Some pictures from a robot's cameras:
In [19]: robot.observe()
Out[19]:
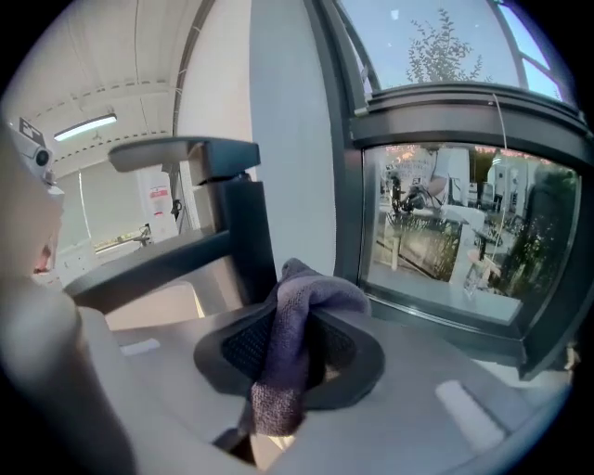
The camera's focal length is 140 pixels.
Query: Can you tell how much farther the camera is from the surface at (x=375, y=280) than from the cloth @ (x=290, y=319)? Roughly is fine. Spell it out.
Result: Forty-five centimetres.
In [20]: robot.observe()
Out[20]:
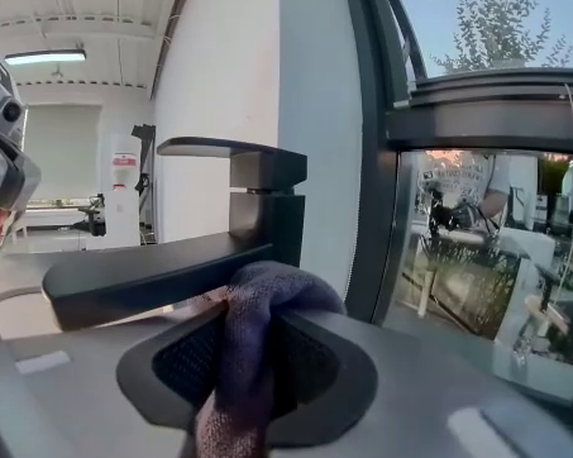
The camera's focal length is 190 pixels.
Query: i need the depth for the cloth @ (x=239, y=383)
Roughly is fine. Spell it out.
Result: Nine centimetres.
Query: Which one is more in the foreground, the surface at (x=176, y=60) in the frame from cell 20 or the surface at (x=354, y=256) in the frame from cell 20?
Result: The surface at (x=354, y=256) in the frame from cell 20.
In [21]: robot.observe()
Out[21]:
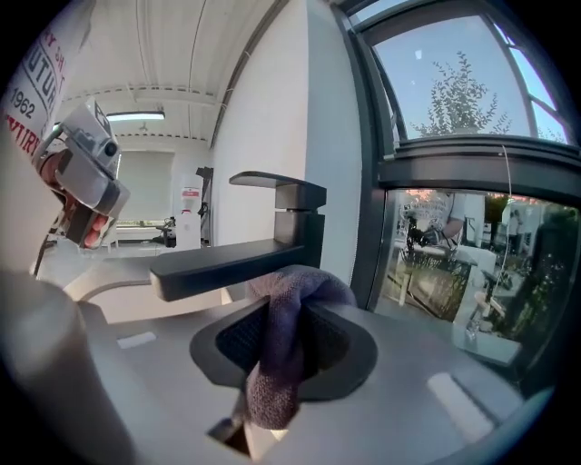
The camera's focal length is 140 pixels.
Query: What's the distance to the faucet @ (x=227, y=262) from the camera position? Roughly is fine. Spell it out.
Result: Seven centimetres.
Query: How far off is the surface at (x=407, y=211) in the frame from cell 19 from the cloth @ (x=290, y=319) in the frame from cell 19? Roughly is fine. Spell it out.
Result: Fifty centimetres.
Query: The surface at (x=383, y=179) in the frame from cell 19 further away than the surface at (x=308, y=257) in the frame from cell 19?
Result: Yes.
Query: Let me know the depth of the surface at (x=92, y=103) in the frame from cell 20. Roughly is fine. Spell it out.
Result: Two hundred nine centimetres.
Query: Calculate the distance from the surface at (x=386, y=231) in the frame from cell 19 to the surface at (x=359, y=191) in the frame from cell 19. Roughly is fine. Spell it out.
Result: Nineteen centimetres.
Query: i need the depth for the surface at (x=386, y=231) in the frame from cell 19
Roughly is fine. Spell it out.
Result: Forty-six centimetres.
